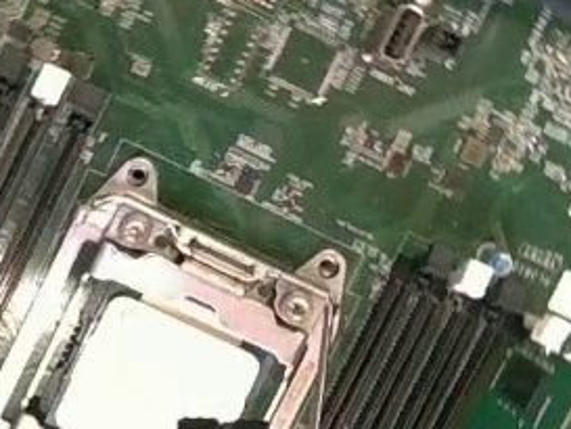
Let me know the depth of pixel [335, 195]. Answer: about 223 mm
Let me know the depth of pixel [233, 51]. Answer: about 212 mm
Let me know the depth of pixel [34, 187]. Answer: about 206 mm
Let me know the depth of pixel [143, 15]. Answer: about 206 mm
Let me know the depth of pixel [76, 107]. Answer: about 189 mm
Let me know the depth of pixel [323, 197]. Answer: about 223 mm
